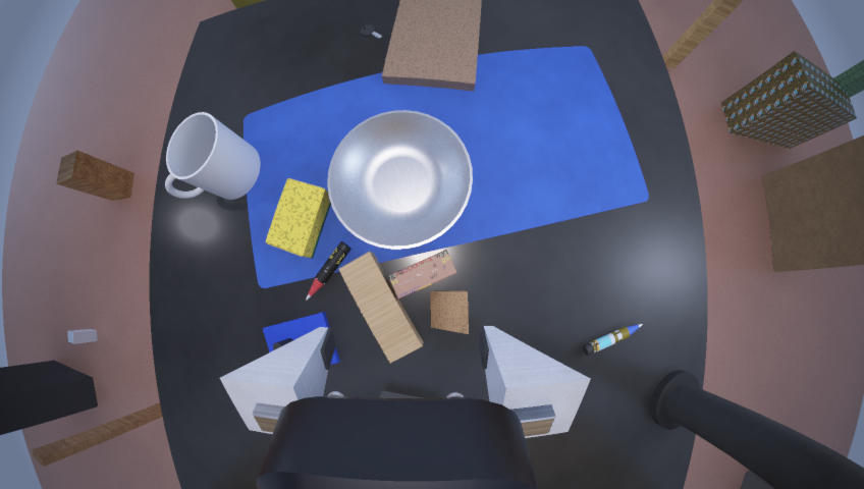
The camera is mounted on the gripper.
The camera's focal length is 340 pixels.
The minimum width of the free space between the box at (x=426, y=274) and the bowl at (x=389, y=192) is 17mm.
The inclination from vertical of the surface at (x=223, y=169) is 0°.
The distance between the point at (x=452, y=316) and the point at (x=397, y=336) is 67mm.
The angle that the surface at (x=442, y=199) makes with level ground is 33°.
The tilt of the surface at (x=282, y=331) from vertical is 90°.
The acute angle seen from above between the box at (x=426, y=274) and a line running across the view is 24°.
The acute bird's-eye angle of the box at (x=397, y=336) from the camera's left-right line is 61°.
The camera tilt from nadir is 6°.
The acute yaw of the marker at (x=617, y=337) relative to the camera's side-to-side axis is 17°.
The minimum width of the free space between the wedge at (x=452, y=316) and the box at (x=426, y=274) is 7mm.
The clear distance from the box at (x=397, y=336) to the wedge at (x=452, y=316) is 17mm.
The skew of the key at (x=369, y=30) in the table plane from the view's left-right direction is 39°.
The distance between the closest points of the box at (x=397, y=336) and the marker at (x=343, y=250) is 7mm.
